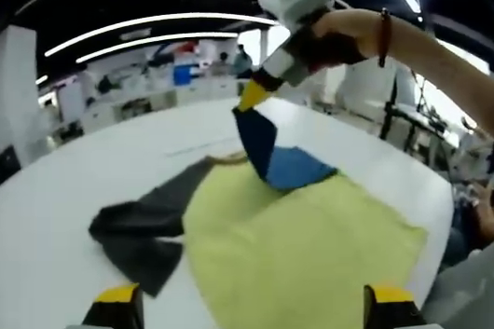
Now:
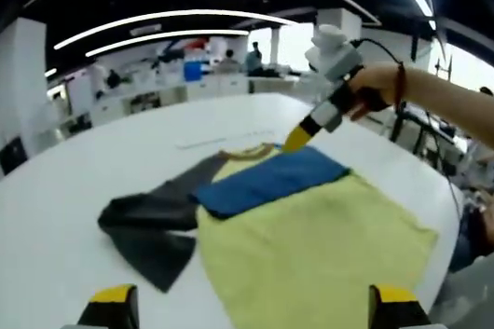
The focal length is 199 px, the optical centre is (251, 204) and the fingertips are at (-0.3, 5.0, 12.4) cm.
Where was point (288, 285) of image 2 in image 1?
[274, 288]
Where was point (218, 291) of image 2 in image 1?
[205, 295]
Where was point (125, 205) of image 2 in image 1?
[114, 213]
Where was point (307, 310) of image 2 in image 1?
[293, 313]
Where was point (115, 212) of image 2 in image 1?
[104, 220]
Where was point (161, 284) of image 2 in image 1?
[150, 290]
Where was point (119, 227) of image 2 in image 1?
[109, 235]
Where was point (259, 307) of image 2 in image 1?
[245, 310]
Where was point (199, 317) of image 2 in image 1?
[187, 321]
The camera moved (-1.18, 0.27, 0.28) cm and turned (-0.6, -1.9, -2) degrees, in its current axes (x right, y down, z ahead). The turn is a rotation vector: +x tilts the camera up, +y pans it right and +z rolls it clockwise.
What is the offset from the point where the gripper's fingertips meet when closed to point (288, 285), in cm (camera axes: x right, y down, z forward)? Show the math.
In image 1: (274, 288)
Lens distortion: too large to triangulate
Depth ≈ 20.2 cm
Right of the camera ≈ 4.0 cm
Down from the camera ≈ 8.9 cm
From the fingertips = (right, down, depth) - fingertips = (4.0, 8.9, 20.2) - (-0.3, 5.0, 12.4) = (4.3, 3.9, 7.8) cm
Is that point where the fingertips would close? no
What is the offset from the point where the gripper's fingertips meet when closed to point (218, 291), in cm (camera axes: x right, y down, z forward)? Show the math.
In image 1: (205, 295)
Lens distortion: too large to triangulate
Depth ≈ 19.5 cm
Right of the camera ≈ -3.5 cm
Down from the camera ≈ 9.3 cm
From the fingertips = (right, down, depth) - fingertips = (-3.5, 9.3, 19.5) - (-0.3, 5.0, 12.4) = (-3.2, 4.3, 7.1) cm
Is that point where the fingertips would close? no
